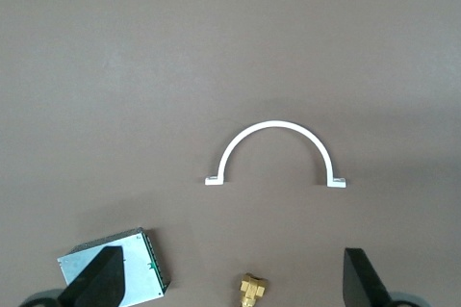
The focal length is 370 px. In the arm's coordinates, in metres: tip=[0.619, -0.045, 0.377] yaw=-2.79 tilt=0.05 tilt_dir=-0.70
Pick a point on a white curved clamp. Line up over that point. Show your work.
White curved clamp: pixel (274, 123)
Where the gripper would land: (256, 157)
Offset right in the image ≈ 0.027 m
Offset up in the image ≈ 0.050 m
Image right, in the arm's axes = (cos(yaw), sin(yaw)) = (cos(-2.79), sin(-2.79)) = (-0.939, -0.344)
Image up, in the arm's axes = (-sin(yaw), cos(yaw)) = (0.344, -0.939)
Move = offset right * image right + offset up * image up = 0.027 * (-0.939, -0.344) + 0.050 * (0.344, -0.939) = (-0.008, -0.056) m
Target = tip + move = (0.619, -0.045) + (-0.008, -0.056) = (0.611, -0.101) m
Length of the move = sqrt((-0.008)^2 + (-0.056)^2) = 0.057 m
Lined up already (within 0.02 m)? 0.057 >= 0.02, so no
